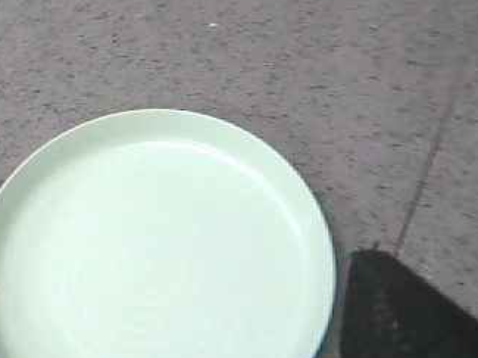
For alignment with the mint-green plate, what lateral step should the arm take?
0.005 m right

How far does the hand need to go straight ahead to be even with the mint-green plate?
~0.235 m

